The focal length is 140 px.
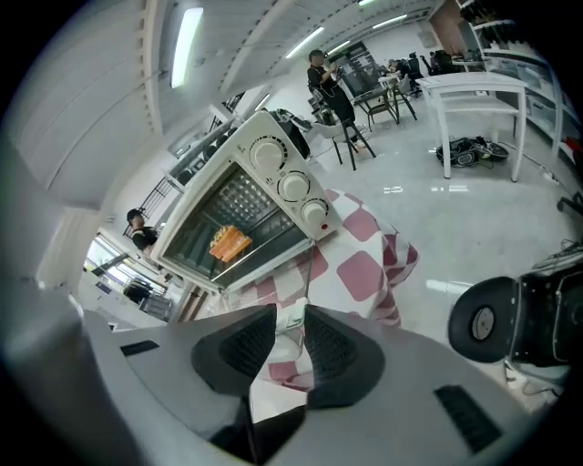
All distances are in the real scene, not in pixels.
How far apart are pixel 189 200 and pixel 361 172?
1946mm

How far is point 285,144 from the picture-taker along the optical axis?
171mm

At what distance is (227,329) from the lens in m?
0.061

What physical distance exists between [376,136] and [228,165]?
2859mm

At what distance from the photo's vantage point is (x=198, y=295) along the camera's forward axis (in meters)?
2.214

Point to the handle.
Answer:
[293,318]

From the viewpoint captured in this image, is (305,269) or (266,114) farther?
(305,269)

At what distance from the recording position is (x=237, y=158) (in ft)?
0.570

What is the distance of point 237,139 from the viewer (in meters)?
0.156

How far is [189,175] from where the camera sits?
6.399ft

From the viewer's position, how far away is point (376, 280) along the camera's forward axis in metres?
0.200

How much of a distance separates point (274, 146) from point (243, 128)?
0.162ft

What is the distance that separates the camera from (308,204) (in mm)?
234

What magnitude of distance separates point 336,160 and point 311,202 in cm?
246.2

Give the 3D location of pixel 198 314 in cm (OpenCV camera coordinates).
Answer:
(-167.4, 138.8, 197.7)

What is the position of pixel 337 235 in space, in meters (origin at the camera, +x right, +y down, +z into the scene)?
(0.103, -0.004, 0.302)

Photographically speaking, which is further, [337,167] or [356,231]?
[337,167]

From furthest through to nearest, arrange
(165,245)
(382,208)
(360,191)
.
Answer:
(360,191)
(382,208)
(165,245)
